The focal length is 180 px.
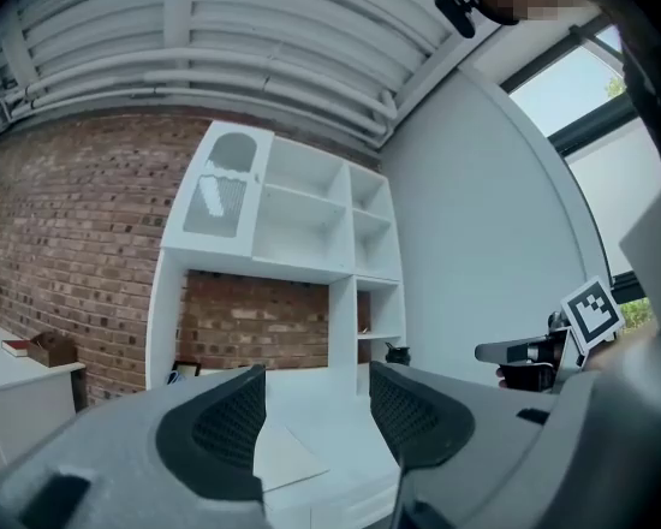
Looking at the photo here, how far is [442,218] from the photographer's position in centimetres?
102.4

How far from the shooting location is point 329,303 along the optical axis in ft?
2.88

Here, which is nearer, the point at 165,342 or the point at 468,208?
the point at 165,342

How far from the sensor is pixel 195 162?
532mm

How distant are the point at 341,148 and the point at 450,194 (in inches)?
37.00

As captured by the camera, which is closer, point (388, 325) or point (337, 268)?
point (337, 268)

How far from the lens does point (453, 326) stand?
34.23 inches

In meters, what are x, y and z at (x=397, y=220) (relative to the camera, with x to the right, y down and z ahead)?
(0.517, -0.342, 1.366)

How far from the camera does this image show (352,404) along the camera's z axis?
0.55 meters

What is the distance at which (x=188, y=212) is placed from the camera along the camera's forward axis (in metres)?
0.49

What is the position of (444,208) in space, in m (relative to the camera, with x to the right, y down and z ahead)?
(0.703, -0.350, 1.023)

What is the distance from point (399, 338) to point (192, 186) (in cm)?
103.8

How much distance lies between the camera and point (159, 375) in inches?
14.49

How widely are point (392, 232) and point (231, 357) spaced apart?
3.245 feet

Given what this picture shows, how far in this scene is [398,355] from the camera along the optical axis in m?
0.57

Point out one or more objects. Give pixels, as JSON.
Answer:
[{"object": "book", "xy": [285, 458]}]

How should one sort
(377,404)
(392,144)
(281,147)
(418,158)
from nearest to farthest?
(377,404) → (281,147) → (418,158) → (392,144)

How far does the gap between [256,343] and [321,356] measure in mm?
338
